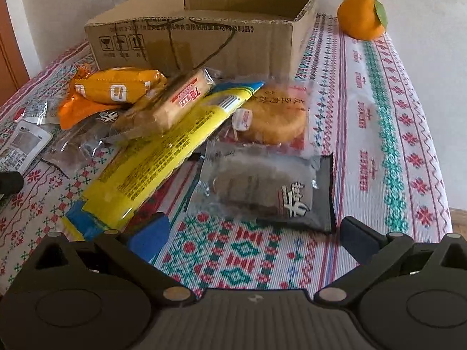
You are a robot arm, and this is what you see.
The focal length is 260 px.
**Which direction, right or left, gets the cardboard box @ column 237, row 26 over to the long yellow packet @ column 141, row 168?**
Left.

**Is the width of the round pastry @ column 279, row 108 under 0.03 meters?**
No.

**If you use the long yellow packet @ column 141, row 168 as a reference, is the round pastry @ column 279, row 108 on the left or the right in the photo?**
Right.

**To bring the long yellow packet @ column 141, row 168 over to the round pastry @ column 279, row 108, does the robot need to move it down or up in the image?**
Up.

**Toward the cardboard box @ column 237, row 26 in the image: is the round pastry @ column 279, row 108 moved up or down?**
Up.

